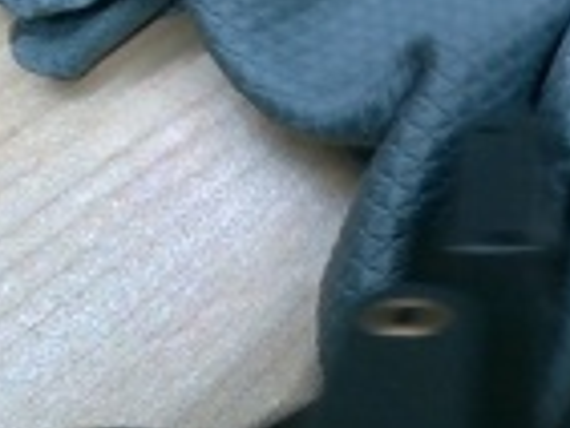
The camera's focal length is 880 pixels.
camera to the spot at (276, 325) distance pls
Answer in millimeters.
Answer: 121 mm.
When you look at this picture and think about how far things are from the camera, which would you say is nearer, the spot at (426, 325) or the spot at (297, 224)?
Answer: The spot at (426, 325).
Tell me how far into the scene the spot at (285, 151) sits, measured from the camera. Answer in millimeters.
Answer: 120 mm.
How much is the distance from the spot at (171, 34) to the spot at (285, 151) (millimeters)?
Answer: 27 mm.
